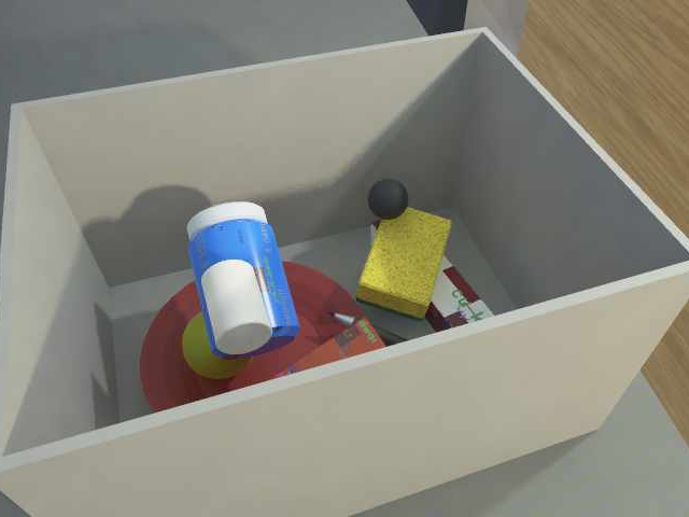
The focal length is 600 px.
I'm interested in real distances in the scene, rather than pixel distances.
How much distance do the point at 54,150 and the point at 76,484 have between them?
29.3 centimetres

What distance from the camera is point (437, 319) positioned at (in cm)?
56.5

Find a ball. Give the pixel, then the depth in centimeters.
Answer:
(388,198), 55.9 centimeters

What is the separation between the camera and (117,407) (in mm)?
530

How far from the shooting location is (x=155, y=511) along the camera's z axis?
0.354 metres

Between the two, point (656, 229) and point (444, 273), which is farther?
point (444, 273)

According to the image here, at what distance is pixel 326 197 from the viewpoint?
62.4 centimetres

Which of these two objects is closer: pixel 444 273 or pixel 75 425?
pixel 75 425

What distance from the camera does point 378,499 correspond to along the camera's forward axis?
1.523ft

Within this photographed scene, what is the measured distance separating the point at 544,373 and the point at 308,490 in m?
0.176

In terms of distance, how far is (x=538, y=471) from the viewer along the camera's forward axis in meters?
0.493

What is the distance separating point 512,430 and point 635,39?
0.822 m

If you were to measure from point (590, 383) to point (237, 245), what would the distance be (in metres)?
0.282

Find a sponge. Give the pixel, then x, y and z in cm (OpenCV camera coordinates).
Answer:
[404,264], at (5.7, 0.6, 56.3)

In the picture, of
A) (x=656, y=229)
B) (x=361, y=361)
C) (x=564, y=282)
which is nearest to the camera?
(x=361, y=361)

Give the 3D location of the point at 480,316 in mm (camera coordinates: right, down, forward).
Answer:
(126, 53, 550)

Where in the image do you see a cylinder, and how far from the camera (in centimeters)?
(236,307), 39.8 centimeters

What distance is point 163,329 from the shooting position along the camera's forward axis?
0.566m

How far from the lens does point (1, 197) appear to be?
71.9 centimetres

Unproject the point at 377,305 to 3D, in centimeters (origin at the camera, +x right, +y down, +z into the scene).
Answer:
(3.2, 4.5, 57.1)
